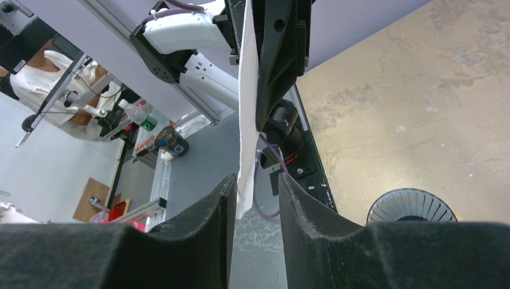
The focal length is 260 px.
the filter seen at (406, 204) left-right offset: 19.1 cm to the right
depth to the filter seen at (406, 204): 33.6 cm
